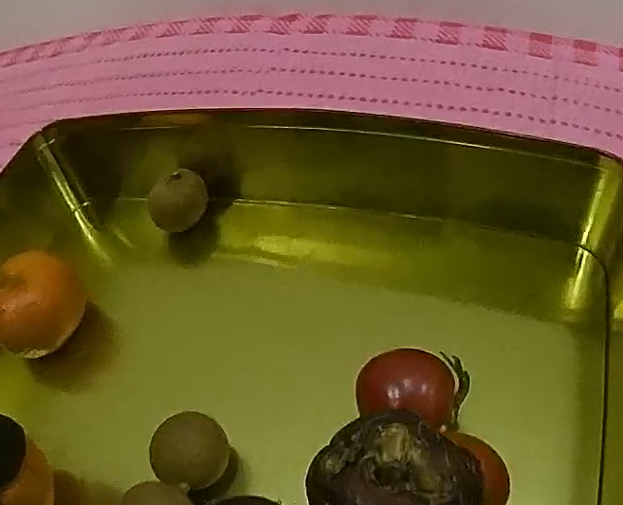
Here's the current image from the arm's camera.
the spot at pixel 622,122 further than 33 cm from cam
No
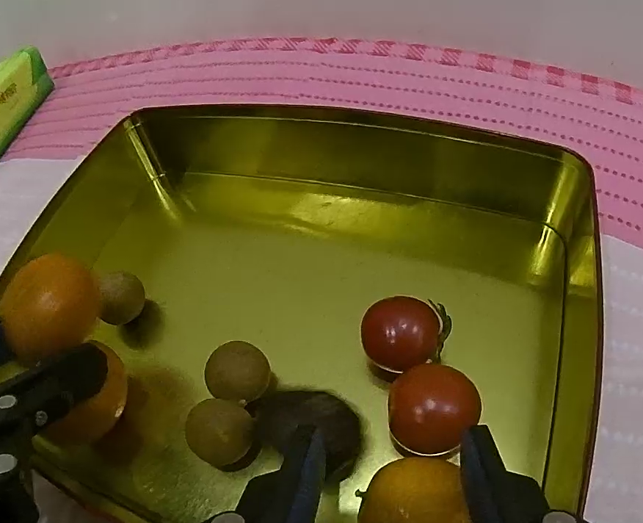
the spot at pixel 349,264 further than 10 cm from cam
Yes
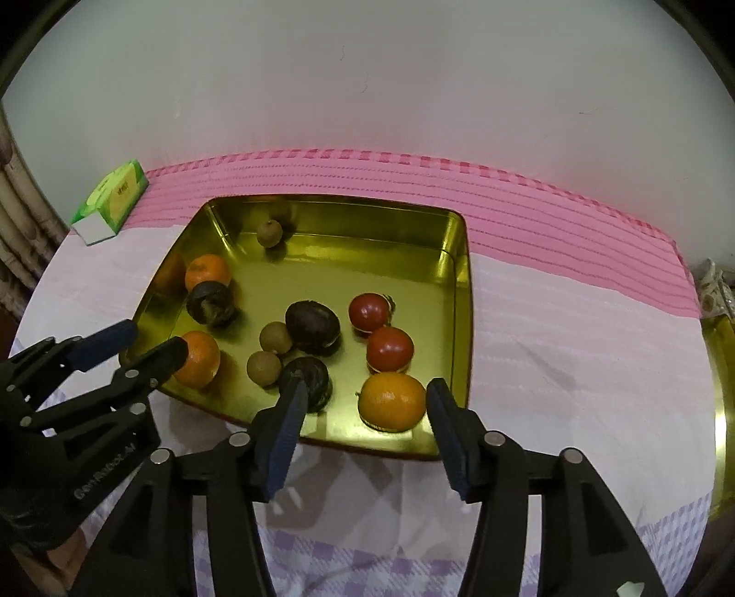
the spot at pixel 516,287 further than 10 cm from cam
Yes
